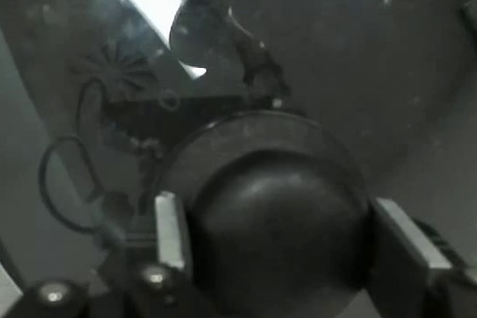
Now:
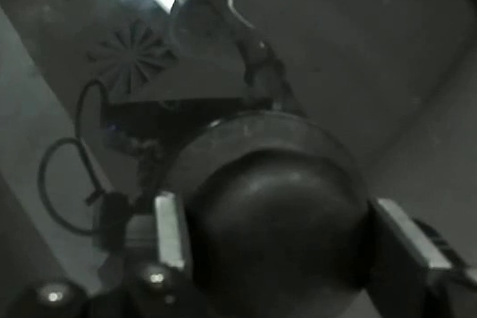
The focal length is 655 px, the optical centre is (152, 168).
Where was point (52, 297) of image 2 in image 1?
on the gripper
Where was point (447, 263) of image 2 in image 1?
on the gripper
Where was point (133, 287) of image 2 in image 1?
on the gripper
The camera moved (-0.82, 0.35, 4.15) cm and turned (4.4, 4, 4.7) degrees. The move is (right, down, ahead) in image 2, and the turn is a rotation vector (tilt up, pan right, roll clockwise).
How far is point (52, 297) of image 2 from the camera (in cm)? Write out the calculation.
Same point in image 1: it moves with the camera, so can't triangulate
Estimated depth ≈ 11.7 cm
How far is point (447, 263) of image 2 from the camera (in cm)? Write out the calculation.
Same point in image 1: it moves with the camera, so can't triangulate
Estimated depth ≈ 13.1 cm
